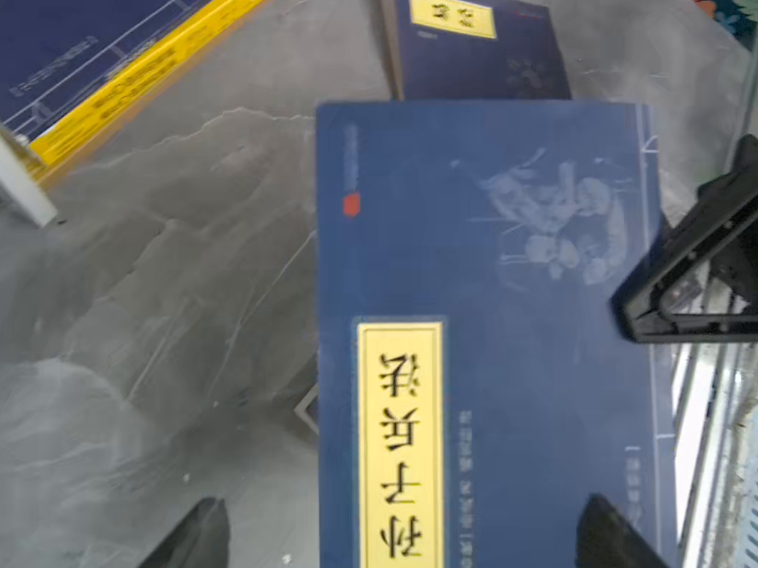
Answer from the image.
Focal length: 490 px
TCP lateral offset to the dark navy book at (492, 400): Right by 3.2cm
fingertips to the yellow label at (399, 348): 8.7cm
the dark navy book at (492, 400) distance along gripper axis: 7.5cm
